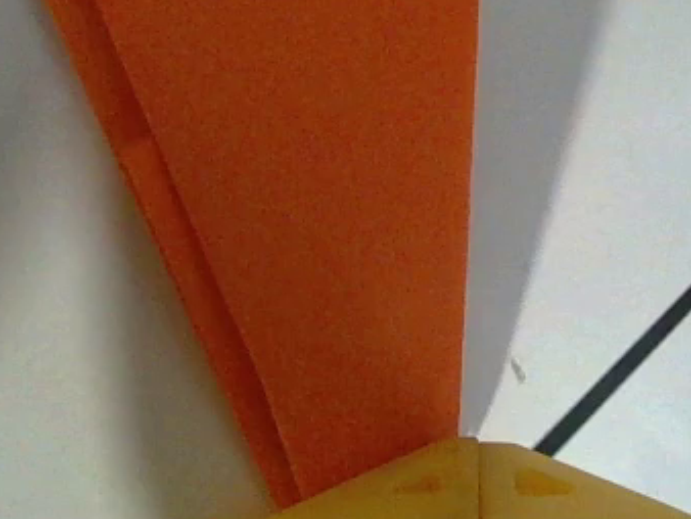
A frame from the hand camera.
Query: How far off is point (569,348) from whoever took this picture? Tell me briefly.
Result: It's 0.107 m away.
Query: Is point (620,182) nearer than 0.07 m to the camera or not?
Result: No.
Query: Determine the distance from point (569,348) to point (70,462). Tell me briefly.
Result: Approximately 0.062 m.
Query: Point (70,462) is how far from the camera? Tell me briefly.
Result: It's about 0.075 m away.
